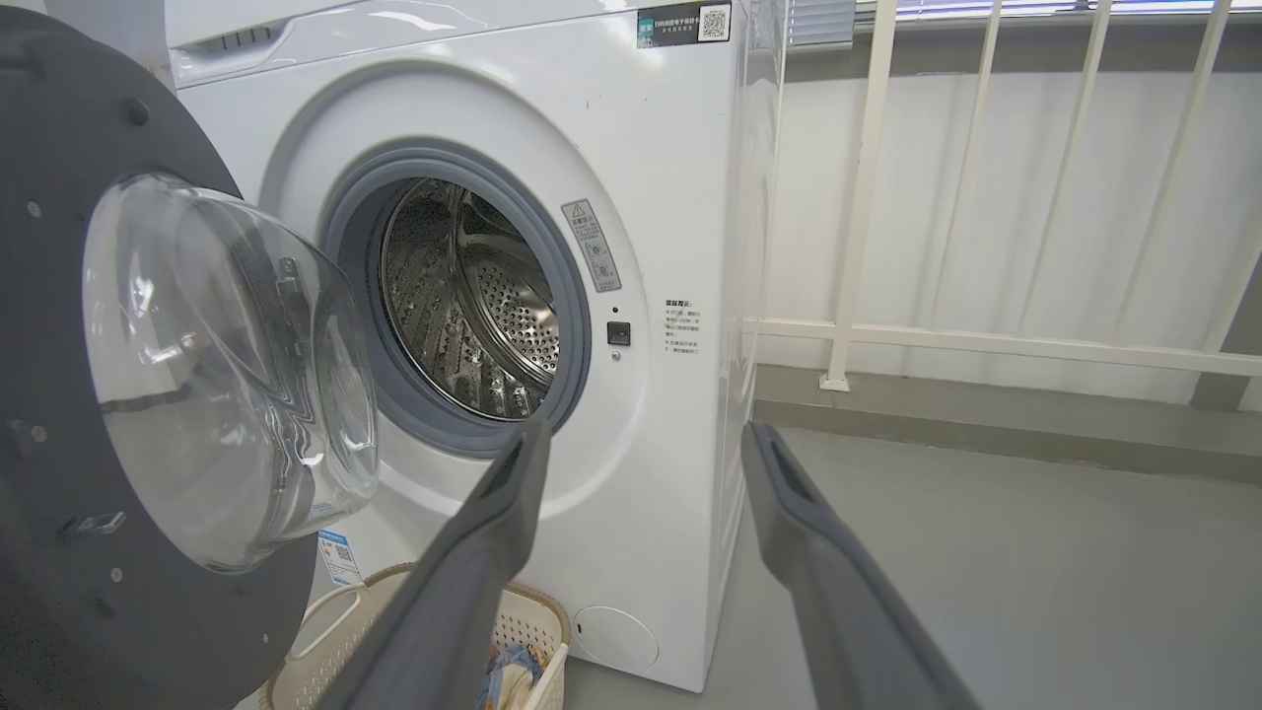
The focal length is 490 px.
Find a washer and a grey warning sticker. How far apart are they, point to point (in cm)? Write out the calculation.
Washer: at (510, 149), depth: about 40.6 cm
Grey warning sticker: at (580, 218), depth: about 40.9 cm
Difference in the image plane: about 8.2 cm
Depth difference = 40.9 - 40.6 = 0.3 cm
Total distance = sqrt(difference in the image plane^2 + depth difference^2) = sqrt(8.2^2 + 0.3^2) = 8.2 cm
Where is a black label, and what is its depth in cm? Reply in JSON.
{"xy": [659, 33], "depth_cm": 33.1}
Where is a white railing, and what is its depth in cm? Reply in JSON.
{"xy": [843, 331], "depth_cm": 111.2}
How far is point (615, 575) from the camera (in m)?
0.52
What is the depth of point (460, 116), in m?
0.41
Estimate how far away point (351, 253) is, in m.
0.52
